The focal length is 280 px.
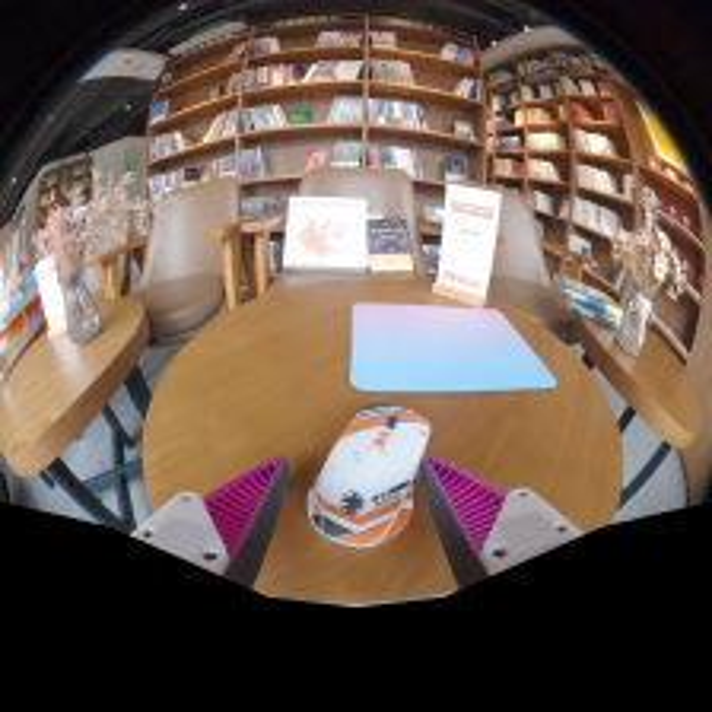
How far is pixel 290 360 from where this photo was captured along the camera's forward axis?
12.49 inches

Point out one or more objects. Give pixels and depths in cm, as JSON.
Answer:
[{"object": "leaning board", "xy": [468, 243], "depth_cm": 43.3}, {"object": "round wooden table", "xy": [239, 383], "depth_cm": 27.9}, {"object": "white sign", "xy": [325, 230], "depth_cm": 91.1}, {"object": "light blue mouse mat", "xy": [452, 344], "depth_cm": 35.0}]

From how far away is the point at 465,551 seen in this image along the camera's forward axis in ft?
0.23

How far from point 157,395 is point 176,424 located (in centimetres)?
6.0

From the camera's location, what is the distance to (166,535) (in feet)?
0.20

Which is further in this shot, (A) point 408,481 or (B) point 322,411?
(B) point 322,411

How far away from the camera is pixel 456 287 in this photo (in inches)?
19.18

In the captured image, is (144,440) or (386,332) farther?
(386,332)

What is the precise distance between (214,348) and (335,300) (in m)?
0.21

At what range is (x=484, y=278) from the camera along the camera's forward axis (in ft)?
1.45

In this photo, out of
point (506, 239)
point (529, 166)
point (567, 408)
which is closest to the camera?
point (567, 408)

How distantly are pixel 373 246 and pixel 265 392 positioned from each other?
777 millimetres

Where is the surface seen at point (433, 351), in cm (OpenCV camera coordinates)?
(9.6, -0.5, 33.7)

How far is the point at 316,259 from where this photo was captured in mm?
907

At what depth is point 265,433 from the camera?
0.23 meters

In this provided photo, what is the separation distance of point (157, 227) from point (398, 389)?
1.22 m

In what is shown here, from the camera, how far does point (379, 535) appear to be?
143 millimetres

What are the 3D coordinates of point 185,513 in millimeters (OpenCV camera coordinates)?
(-66, 61, 79)
